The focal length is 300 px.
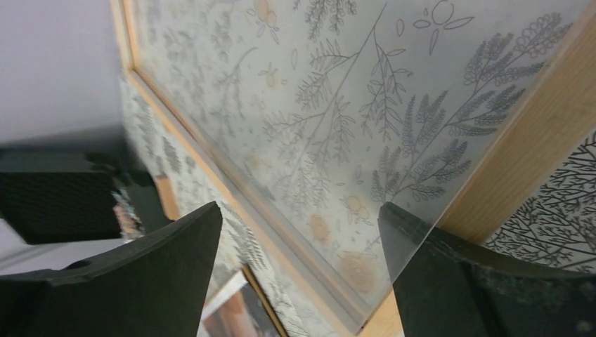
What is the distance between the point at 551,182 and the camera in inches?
4.02

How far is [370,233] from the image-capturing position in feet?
0.58

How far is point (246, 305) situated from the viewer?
0.38 meters

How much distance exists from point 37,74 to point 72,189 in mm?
219

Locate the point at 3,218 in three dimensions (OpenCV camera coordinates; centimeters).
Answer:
(-57.5, 9.0, 58.3)

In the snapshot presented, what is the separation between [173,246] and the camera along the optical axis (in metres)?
0.10

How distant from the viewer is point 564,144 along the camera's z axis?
80 mm

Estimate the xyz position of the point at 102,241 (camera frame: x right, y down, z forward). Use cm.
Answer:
(-57.3, 20.2, 86.8)

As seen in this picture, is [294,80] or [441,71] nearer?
[441,71]

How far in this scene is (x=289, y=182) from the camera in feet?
0.73

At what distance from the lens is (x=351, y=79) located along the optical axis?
151 millimetres

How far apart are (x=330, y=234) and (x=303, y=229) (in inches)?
1.20

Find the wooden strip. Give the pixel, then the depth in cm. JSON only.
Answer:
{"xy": [534, 140], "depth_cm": 8.5}

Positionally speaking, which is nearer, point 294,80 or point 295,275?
point 294,80

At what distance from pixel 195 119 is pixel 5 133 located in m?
0.41

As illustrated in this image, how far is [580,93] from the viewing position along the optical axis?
0.07 m

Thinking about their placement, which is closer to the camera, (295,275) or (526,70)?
(526,70)

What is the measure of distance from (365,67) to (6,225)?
799 millimetres
